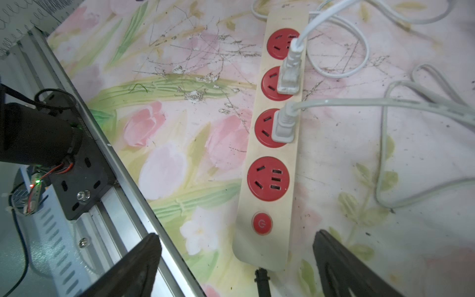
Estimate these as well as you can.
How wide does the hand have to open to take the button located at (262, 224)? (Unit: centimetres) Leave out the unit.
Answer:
1.6
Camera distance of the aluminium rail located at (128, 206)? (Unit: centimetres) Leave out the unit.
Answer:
20.4
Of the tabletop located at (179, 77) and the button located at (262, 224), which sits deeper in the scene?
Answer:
tabletop
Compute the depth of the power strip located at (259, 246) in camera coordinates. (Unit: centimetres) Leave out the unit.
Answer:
13.7
